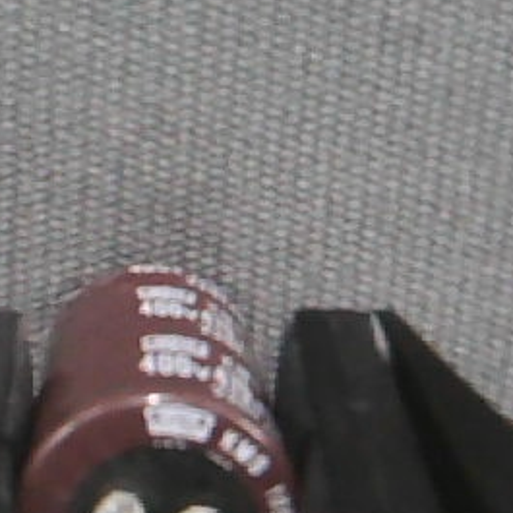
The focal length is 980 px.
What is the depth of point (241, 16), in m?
0.119
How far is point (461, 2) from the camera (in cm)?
11.9
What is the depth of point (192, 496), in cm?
9.2
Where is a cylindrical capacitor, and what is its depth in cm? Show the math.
Pixel: (157, 479)
Opposite edges: (31, 442), (279, 442)
Span in the image = 279 - 31 = 248 px
Real span ≈ 2.4 cm
Distance = focal length · real span / span in the image = 980 · 2.4 / 248 = 9.5 cm
